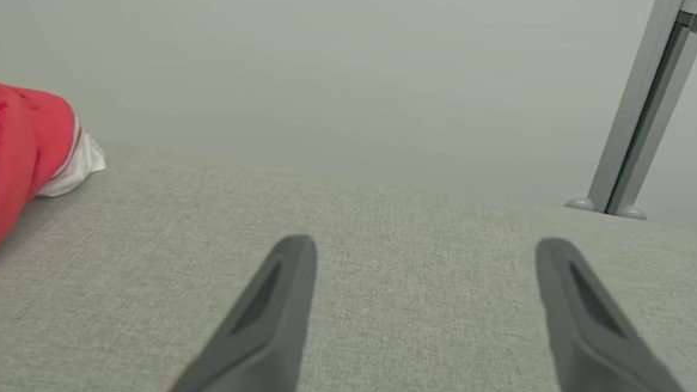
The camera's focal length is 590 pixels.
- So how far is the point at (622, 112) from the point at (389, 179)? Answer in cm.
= 30.1
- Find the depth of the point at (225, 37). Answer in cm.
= 71.4
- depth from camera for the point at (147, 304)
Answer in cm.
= 28.9
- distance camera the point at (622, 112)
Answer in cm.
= 66.6
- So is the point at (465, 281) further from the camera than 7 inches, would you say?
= Yes.
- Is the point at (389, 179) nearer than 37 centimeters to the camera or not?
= No.
